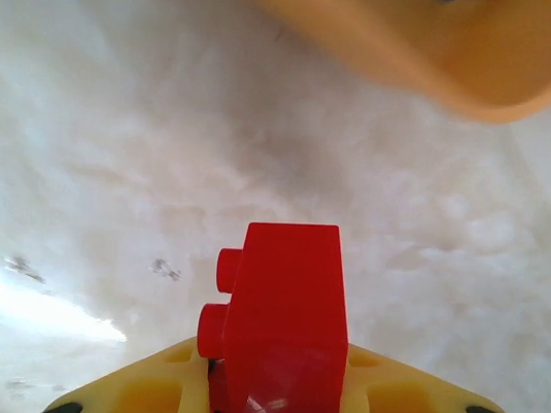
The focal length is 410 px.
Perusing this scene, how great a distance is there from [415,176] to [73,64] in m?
0.166

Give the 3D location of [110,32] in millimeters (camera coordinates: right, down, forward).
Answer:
(-59, -62, 144)

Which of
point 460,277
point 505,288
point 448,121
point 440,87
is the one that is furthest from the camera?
point 505,288

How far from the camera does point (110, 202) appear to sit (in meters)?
0.161

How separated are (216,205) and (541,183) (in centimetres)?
18.8

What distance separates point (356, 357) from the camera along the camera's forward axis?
0.261 ft

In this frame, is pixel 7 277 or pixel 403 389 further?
pixel 7 277

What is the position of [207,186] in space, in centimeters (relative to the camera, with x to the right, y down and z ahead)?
(-2.9, -0.8, 17.4)

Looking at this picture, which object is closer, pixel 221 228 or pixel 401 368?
pixel 401 368

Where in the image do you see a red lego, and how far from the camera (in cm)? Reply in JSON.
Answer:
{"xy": [282, 324], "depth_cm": 6.2}

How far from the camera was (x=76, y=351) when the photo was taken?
6.79 inches

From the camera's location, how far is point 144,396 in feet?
0.220

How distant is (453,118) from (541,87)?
7.1cm

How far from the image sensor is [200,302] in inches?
7.42

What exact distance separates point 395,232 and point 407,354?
3.47 inches

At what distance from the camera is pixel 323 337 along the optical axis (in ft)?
0.199

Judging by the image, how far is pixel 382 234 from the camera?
218 mm

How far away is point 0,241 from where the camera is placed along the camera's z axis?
15.0 centimetres
